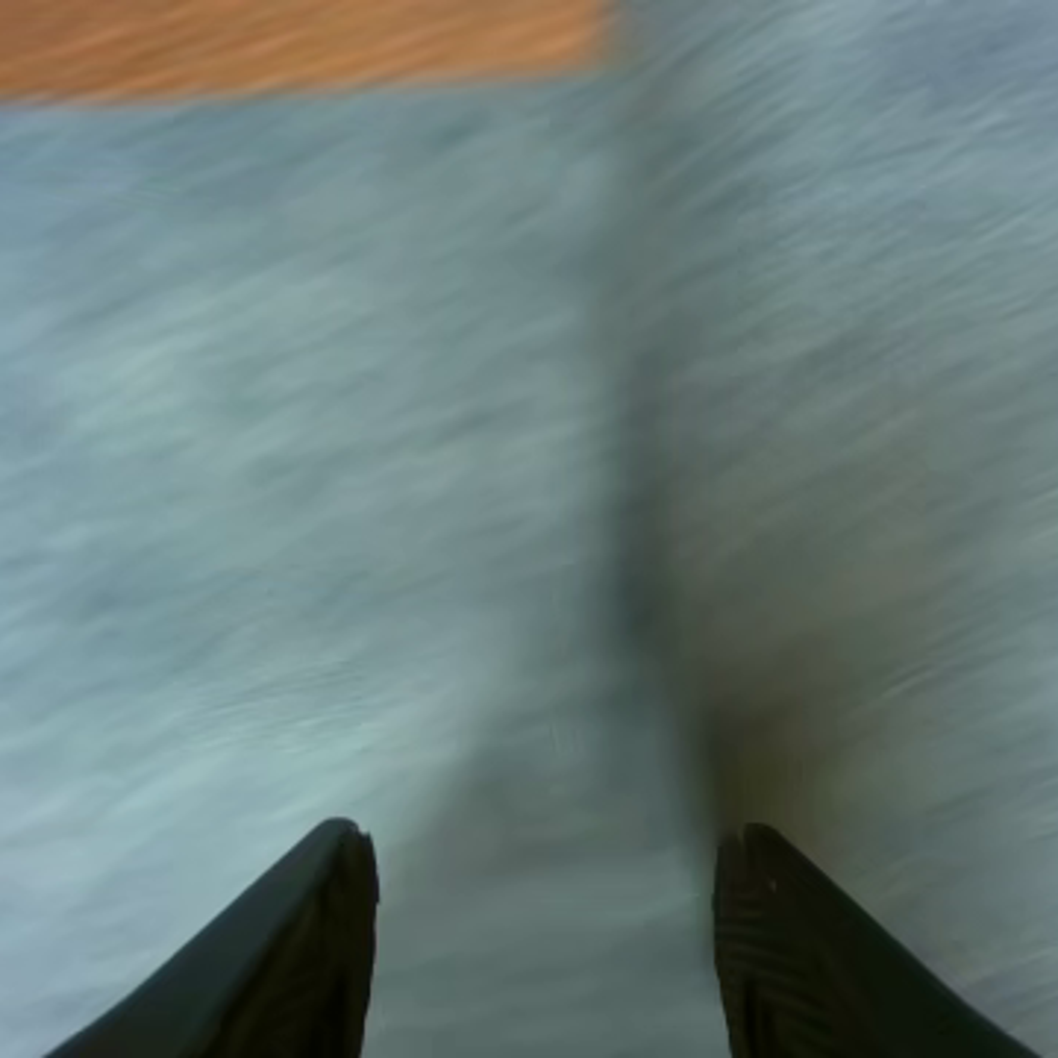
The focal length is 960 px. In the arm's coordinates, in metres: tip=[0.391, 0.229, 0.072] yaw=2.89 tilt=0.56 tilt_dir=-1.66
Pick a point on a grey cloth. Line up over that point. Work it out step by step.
Grey cloth: at (815, 401)
Spot straight below the gripper: (586, 770)
Gap right in the picture ≈ 0.043 m
Gap up in the picture ≈ 0.069 m
Picture right, in the arm's axes = (cos(yaw), sin(yaw)) = (cos(2.89), sin(2.89)) = (-0.969, 0.249)
Picture up, in the arm's axes = (-sin(yaw), cos(yaw)) = (-0.249, -0.969)
Move = gap right × picture right + gap up × picture up = 0.043 × (-0.969, 0.249) + 0.069 × (-0.249, -0.969) = (-0.059, -0.056) m
Target = tip + move = (0.391, 0.229) + (-0.059, -0.056) = (0.332, 0.173) m
Length of the move = √((-0.059)² + (-0.056)²) = 0.081 m
Lined up before moving (within 0.02 m)? 0.081 ≥ 0.02, so no
